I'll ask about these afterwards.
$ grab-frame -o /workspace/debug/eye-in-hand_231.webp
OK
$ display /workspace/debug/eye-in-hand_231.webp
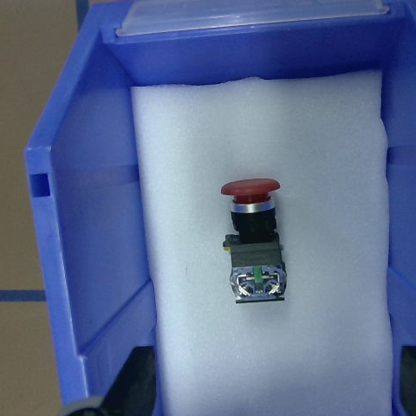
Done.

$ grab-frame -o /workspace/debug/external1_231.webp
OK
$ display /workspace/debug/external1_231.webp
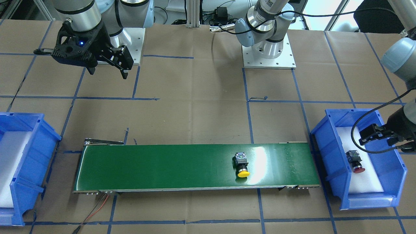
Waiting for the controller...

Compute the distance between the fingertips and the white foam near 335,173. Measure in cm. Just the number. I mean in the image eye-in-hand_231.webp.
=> 14.7
